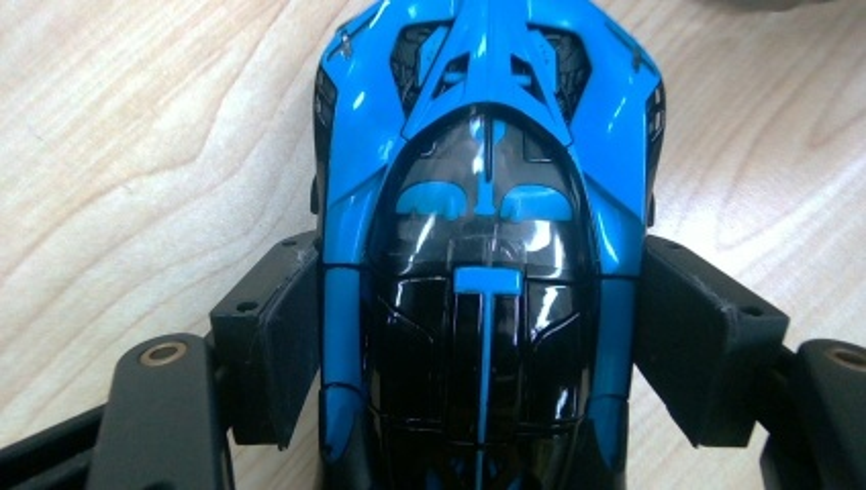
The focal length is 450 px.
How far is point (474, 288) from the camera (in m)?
0.07
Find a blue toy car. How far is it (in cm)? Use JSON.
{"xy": [489, 107], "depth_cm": 7.8}
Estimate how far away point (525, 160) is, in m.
0.08
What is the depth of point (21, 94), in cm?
12.0
